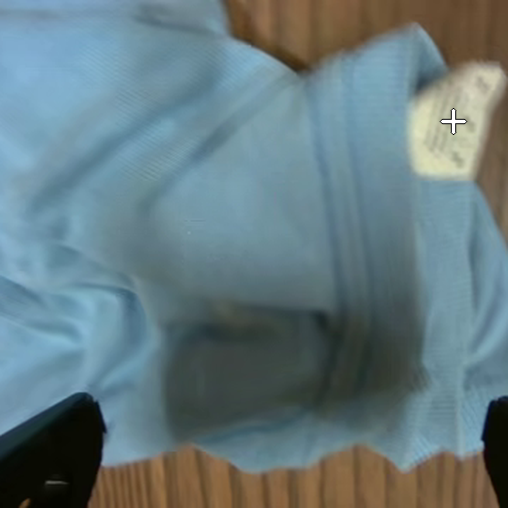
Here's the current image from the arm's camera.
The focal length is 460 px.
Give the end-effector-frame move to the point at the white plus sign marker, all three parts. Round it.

2 inches right, 2 inches up and 2 inches forward.

